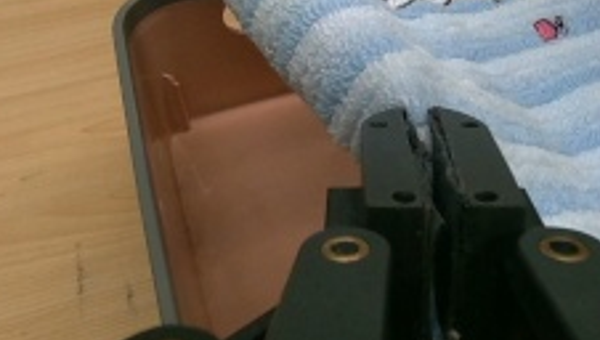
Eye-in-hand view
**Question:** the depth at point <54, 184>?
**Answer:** The depth is 32.4 centimetres.

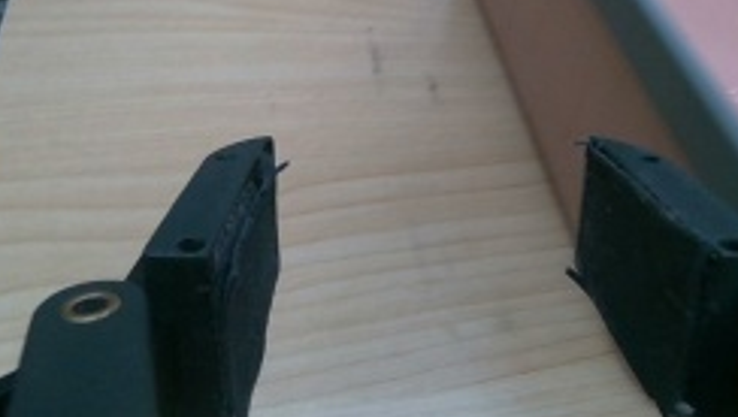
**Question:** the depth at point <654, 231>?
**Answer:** The depth is 8.1 centimetres.

